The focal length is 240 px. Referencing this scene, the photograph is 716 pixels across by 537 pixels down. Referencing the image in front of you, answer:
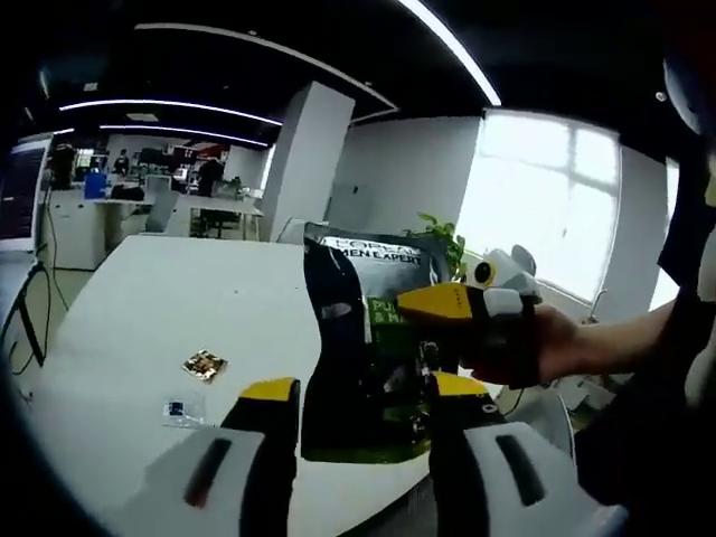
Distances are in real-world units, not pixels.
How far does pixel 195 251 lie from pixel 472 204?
2.63 metres

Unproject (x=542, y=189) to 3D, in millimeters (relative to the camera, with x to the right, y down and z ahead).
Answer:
(1846, -809, 1813)

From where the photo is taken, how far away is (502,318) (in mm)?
151

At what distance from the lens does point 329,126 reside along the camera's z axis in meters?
2.75

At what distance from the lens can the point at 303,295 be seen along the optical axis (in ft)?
2.27

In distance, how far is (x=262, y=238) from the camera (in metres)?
3.01

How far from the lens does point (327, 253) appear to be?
0.13m

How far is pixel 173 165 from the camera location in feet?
10.68

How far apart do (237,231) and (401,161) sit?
2634mm

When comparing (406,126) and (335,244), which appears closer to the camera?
(335,244)

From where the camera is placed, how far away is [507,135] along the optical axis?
2016 mm

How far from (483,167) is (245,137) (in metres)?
5.39

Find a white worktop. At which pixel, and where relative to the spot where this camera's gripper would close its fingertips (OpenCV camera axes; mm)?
[168, 302], offset (-459, 31, 292)

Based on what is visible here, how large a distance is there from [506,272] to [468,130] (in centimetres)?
299.8

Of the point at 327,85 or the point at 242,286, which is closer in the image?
the point at 242,286

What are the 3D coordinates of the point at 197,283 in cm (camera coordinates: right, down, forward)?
(-47.0, 4.4, 55.3)

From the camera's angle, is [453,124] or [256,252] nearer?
[256,252]

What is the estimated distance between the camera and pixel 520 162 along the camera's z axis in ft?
6.41
